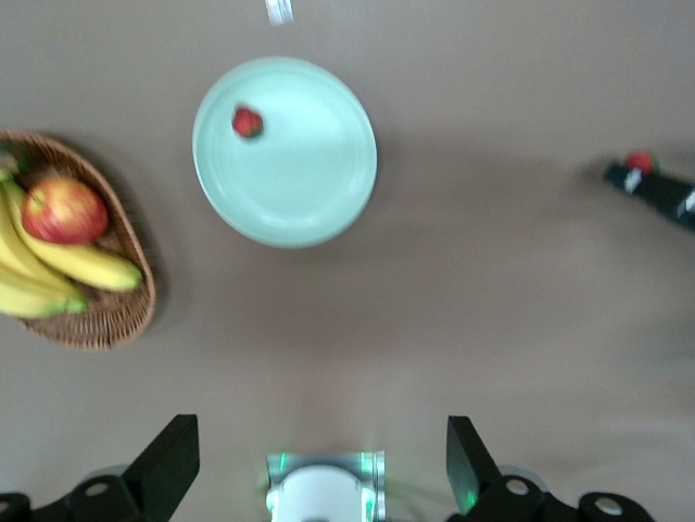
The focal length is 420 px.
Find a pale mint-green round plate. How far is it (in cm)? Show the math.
Location: (290, 185)
Opposite edges: (285, 58), (285, 246)
Size in pixels = 246 - 58 = 188 px
True size ≈ 20.0 cm
Depth = focal length * true size / size in pixels = 420 * 20.0 / 188 = 44.7 cm
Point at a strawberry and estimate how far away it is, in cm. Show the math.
Location: (247, 124)
Opposite edges: (239, 135), (253, 112)
Size in pixels = sqrt((253 - 239)^2 + (135 - 112)^2) = 27 px
True size ≈ 2.8 cm
Depth = focal length * true size / size in pixels = 420 * 2.8 / 27 = 43.6 cm
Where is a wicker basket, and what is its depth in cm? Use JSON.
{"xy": [114, 318], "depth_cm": 55.3}
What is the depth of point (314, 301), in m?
0.562
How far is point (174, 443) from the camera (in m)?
0.129
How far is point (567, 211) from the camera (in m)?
0.508
